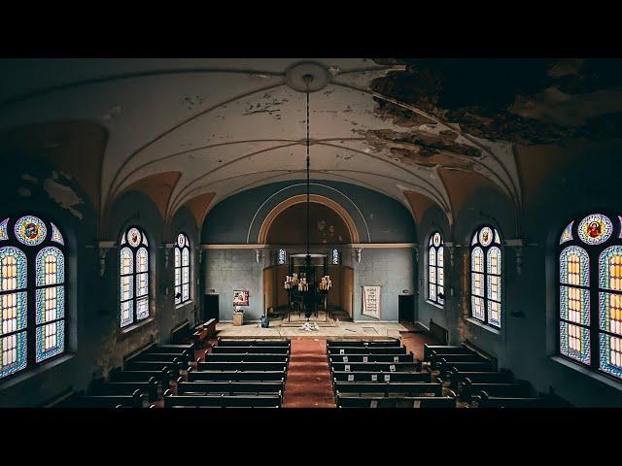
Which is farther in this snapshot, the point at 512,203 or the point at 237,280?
the point at 237,280

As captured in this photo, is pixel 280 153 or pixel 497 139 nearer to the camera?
pixel 497 139

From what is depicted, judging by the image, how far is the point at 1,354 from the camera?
8.07 m

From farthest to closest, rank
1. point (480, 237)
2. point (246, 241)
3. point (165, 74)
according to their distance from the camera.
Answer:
point (246, 241) > point (480, 237) > point (165, 74)

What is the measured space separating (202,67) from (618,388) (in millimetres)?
10177

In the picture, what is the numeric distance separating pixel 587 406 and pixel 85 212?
12938 millimetres

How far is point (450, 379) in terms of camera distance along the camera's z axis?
11.0 meters

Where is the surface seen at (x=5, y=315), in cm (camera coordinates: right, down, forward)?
(-676, 182, 830)

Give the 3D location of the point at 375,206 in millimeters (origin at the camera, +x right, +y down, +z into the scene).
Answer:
(3482, -1440, 20219)

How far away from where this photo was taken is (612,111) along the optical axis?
6801mm

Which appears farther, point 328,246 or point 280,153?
point 328,246

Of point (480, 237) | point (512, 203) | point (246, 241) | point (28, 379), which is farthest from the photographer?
point (246, 241)

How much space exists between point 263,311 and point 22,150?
14409 mm

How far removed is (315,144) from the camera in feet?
41.8

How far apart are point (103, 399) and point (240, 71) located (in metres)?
7.84

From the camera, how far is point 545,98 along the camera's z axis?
22.3 ft

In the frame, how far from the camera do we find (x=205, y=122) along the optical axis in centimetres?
941

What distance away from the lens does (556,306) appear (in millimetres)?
9766

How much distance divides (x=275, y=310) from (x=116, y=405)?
1528cm

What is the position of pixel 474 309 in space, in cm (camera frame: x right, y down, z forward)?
(622, 290, 1426)

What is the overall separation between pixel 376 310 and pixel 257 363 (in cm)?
1058

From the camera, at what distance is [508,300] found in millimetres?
11484

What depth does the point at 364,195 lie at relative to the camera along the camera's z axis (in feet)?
66.2
